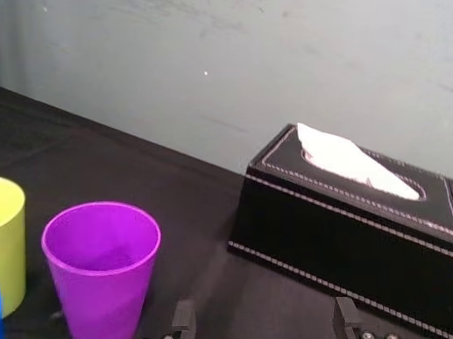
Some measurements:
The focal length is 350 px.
Looking at this photo, what's the depth of the purple cup? A rough figure will do. Answer in a sentence.
I'd estimate 23 cm.
Does the purple cup fit in 9 cm of space side to side? True or false?
true
Guess the length of the purple cup. A rough figure will do. Answer in a sentence.
It's about 9 cm long.
